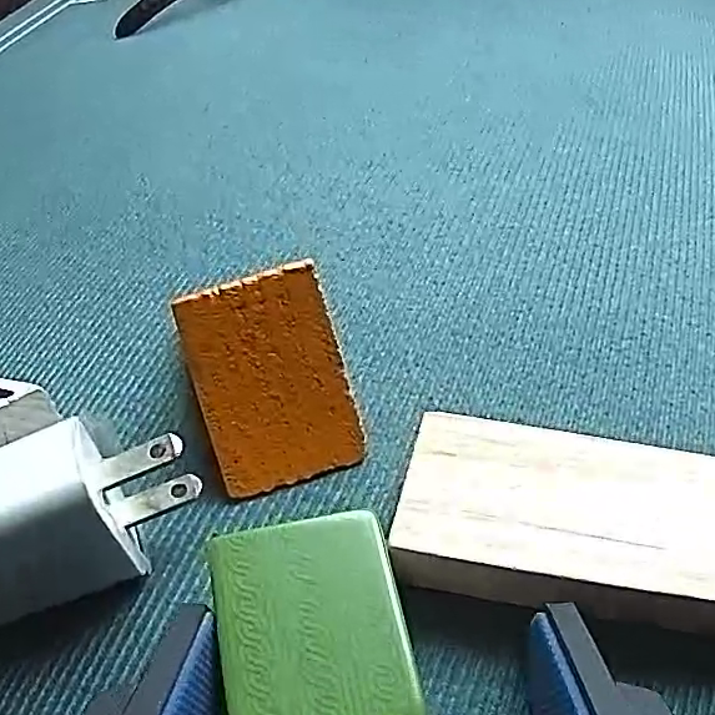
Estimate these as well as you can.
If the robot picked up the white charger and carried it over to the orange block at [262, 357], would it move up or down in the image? up
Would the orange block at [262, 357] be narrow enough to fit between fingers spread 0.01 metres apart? no
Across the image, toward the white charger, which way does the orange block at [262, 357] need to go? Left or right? left
